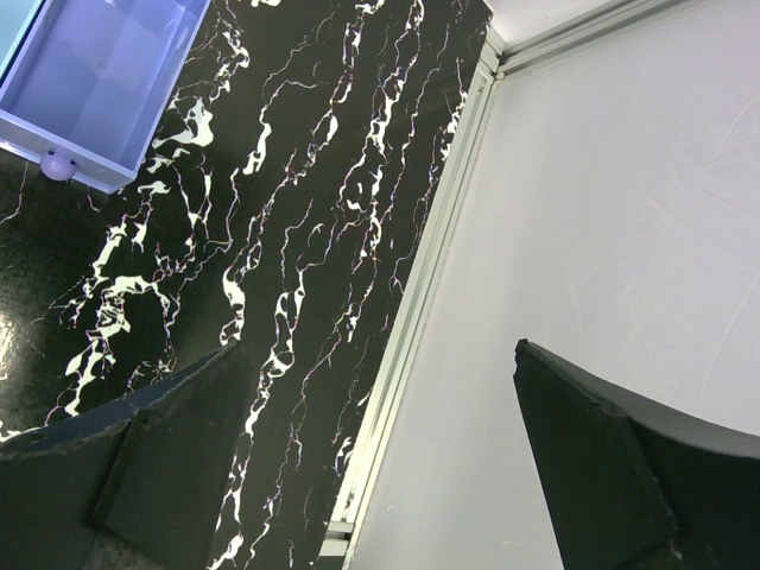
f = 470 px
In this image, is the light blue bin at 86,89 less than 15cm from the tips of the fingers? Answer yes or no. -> No.
